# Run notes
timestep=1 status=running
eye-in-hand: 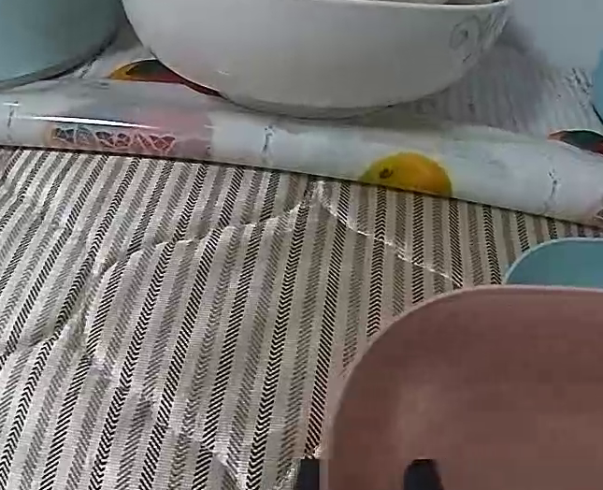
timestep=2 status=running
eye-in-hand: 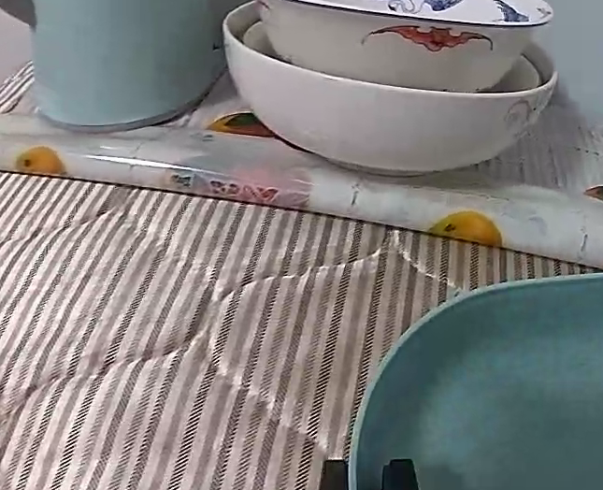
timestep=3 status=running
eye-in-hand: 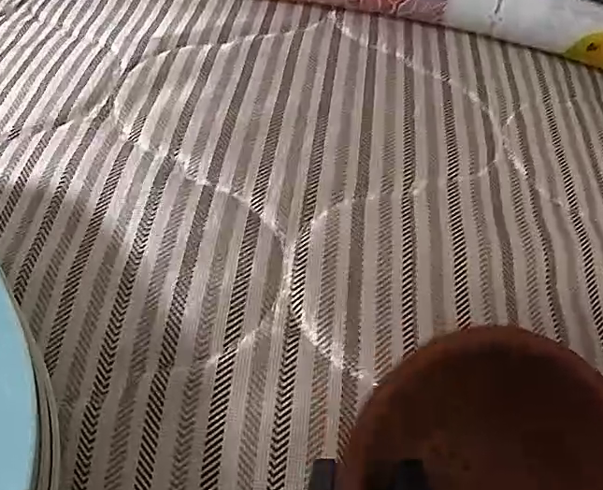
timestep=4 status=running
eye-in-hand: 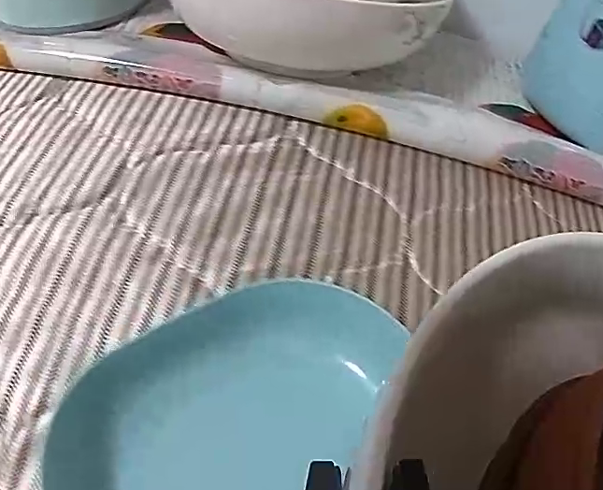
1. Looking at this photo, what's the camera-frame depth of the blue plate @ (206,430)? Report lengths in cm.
20.1 cm
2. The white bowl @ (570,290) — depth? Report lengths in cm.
11.5 cm
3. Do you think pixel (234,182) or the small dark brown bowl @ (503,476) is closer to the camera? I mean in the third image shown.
the small dark brown bowl @ (503,476)
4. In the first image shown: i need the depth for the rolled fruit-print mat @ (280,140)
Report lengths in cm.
24.0 cm
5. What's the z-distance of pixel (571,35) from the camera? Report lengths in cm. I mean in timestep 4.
35.2 cm
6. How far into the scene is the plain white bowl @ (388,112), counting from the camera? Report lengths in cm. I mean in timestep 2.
25.9 cm
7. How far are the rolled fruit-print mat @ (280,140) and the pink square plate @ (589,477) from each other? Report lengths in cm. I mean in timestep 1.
17.3 cm
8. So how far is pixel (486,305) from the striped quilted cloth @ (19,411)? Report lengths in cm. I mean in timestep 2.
20.1 cm
